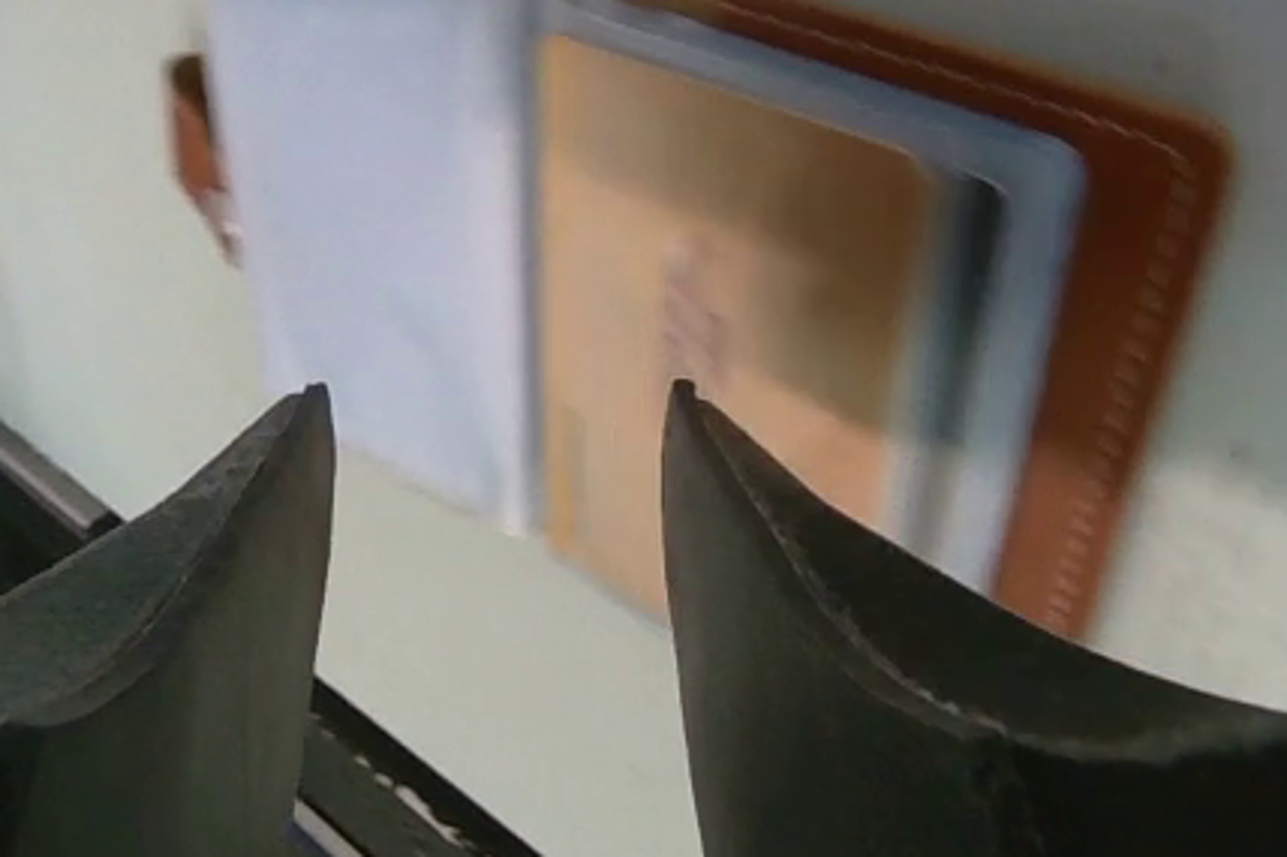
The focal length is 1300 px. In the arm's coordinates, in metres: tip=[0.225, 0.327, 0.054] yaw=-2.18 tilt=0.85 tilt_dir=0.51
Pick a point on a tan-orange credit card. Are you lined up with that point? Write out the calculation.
Tan-orange credit card: pixel (738, 230)
Going straight down, the gripper lands at: (663, 320)
Offset right in the picture ≈ 0.011 m
Offset up in the picture ≈ 0.017 m
Picture right, in the arm's axes = (cos(yaw), sin(yaw)) = (cos(-2.18), sin(-2.18)) = (-0.572, -0.820)
Picture up, in the arm's axes = (-sin(yaw), cos(yaw)) = (0.820, -0.572)
Move = offset right × picture right + offset up × picture up = 0.011 × (-0.572, -0.820) + 0.017 × (0.820, -0.572) = (0.008, -0.019) m
New position = tip + move = (0.225, 0.327) + (0.008, -0.019) = (0.233, 0.308) m
Length of the move = √(0.008² + (-0.019)²) = 0.021 m
Lined up (within 0.02 m)? 0.021 ≥ 0.02, so no
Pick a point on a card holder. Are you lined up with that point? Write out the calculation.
Card holder: pixel (1156, 154)
Going straight down, the gripper lands at: (663, 320)
Offset right in the picture ≈ 0.051 m
Offset up in the picture ≈ 0.039 m
Picture right, in the arm's axes = (cos(yaw), sin(yaw)) = (cos(-2.18), sin(-2.18)) = (-0.572, -0.820)
Picture up, in the arm's axes = (-sin(yaw), cos(yaw)) = (0.820, -0.572)
Move = offset right × picture right + offset up × picture up = 0.051 × (-0.572, -0.820) + 0.039 × (0.820, -0.572) = (0.003, -0.064) m
New position = tip + move = (0.225, 0.327) + (0.003, -0.064) = (0.228, 0.263) m
Length of the move = √(0.003² + (-0.064)²) = 0.064 m
Lined up (within 0.02 m)? 0.064 ≥ 0.02, so no
